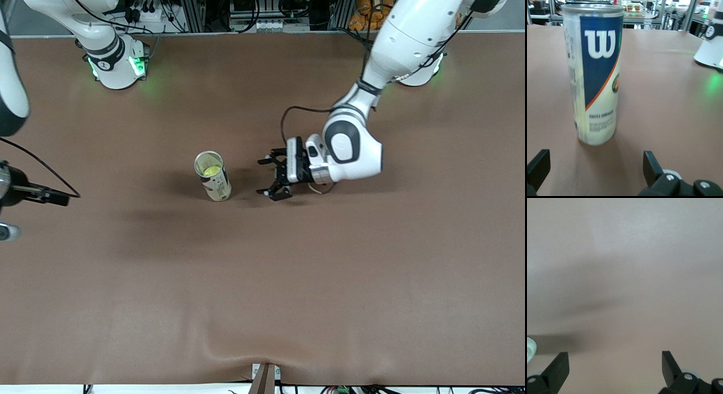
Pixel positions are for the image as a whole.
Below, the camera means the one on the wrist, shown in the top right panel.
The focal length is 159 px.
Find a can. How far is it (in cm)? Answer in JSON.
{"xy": [595, 73], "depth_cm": 19.5}
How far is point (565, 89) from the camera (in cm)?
42.8
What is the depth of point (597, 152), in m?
0.267
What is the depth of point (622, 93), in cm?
42.2
